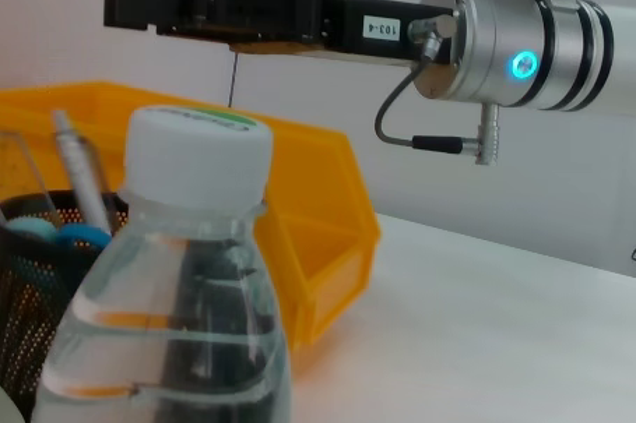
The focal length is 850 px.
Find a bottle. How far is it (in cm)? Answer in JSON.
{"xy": [162, 411], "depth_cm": 18.3}
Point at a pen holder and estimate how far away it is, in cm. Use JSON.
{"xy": [35, 275], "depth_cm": 31.3}
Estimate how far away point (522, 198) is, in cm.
82.9
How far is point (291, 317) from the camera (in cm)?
42.4
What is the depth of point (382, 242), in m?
0.73
